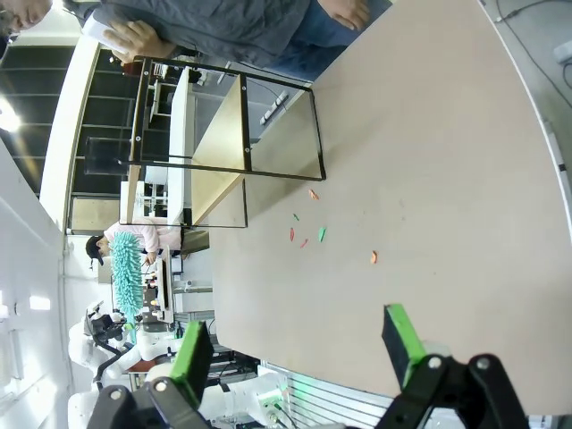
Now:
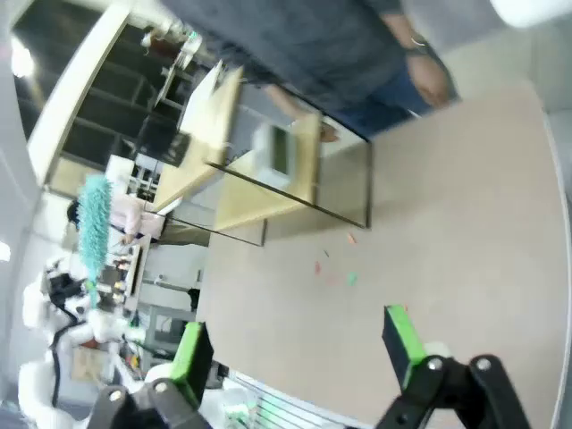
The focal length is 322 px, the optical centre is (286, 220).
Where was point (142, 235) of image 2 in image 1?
[162, 250]
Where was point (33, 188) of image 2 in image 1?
[56, 235]
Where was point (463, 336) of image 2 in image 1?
[442, 274]
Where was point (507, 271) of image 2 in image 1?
[473, 183]
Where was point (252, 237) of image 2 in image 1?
[238, 221]
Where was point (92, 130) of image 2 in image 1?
[95, 164]
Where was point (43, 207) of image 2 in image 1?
[70, 250]
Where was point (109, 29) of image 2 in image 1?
[83, 65]
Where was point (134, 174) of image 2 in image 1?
[148, 193]
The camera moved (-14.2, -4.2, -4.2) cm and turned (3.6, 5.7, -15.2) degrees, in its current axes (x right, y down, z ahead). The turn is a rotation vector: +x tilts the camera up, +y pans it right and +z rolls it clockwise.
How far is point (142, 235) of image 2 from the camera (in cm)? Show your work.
Match in image 1: (162, 250)
Lens distortion: too large to triangulate
Depth ≈ 233.5 cm
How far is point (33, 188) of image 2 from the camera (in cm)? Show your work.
Match in image 1: (56, 235)
Lens distortion: too large to triangulate
Depth ≈ 409.9 cm
